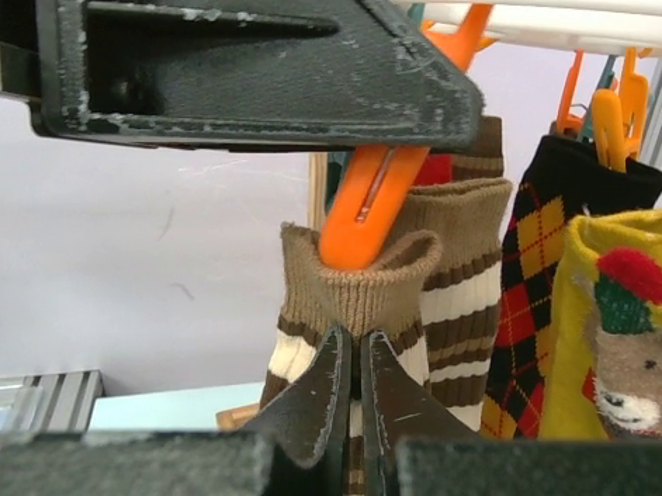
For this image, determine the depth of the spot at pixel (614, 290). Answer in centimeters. Looking through the camera, the spot at pixel (614, 290) is about 12.7 centimetres away.
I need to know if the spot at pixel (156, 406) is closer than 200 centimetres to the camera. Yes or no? yes
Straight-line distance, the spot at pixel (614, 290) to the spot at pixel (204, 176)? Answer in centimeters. The real-world distance between the spot at pixel (614, 290) and the spot at pixel (204, 176) is approximately 56.5 centimetres.
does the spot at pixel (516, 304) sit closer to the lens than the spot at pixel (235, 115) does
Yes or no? no
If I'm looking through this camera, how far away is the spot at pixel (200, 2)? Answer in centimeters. From where the picture was taken, the spot at pixel (200, 2) is about 12.2 centimetres away.
